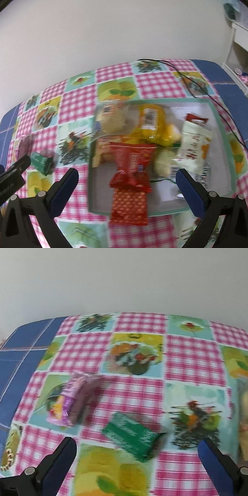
**Estimate the camera's range to the spot at pixel (14, 413). Answer in a sentence.**
Judging by eye, the spot at pixel (14, 413) is 26.6 centimetres from the camera.

**How far is the green packet at pixel (134, 439) away from the purple packet at pixel (75, 401)? Answer in a sentence.**
Measured in 3D, the distance from the green packet at pixel (134, 439) to the purple packet at pixel (75, 401) is 10.6 centimetres.

**Find the distance between the spot at pixel (14, 413) and the spot at pixel (121, 394). Answer in a sentence.**
The spot at pixel (14, 413) and the spot at pixel (121, 394) sit about 24.0 centimetres from each other.

**How far away does the green packet at pixel (134, 439) sit from the point where this was shot? Answer in a sentence.**
The scene depth at the green packet at pixel (134, 439) is 18.9 centimetres.

**For this photo, is the purple packet at pixel (75, 401) or the spot at pixel (164, 293) closer to the camera? Answer in a sentence.**
Between the purple packet at pixel (75, 401) and the spot at pixel (164, 293), the one that comes first in depth is the purple packet at pixel (75, 401).

**Camera distance of the spot at pixel (121, 394)? Answer in a sentence.**
The estimated depth of the spot at pixel (121, 394) from the camera is 26.3 centimetres.

**farther from camera: the spot at pixel (105, 443) than the spot at pixel (91, 294)? Answer yes or no.**
No

